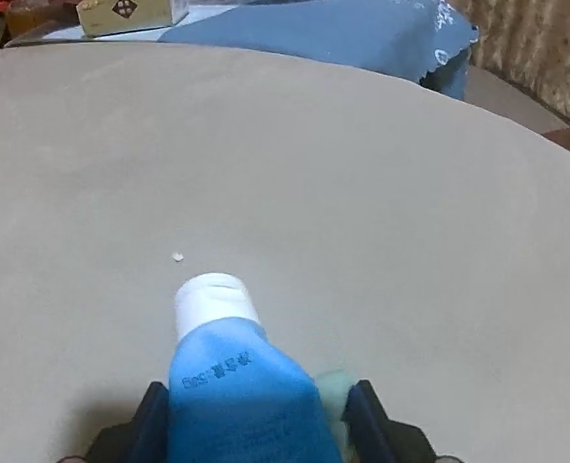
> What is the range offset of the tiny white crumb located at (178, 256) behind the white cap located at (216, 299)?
Compared with the white cap located at (216, 299), the tiny white crumb located at (178, 256) is farther from the lens by 0.035 metres.
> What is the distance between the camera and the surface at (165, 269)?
The surface at (165, 269) lies at roughly 0.161 metres from the camera.
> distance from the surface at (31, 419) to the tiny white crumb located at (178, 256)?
A string stretched from the surface at (31, 419) to the tiny white crumb located at (178, 256) would measure 0.089 metres.
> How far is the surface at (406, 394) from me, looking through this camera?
The surface at (406, 394) is at a depth of 0.125 metres.
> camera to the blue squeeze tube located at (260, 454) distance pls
The z-distance from the camera to the blue squeeze tube located at (260, 454) is 0.086 metres.
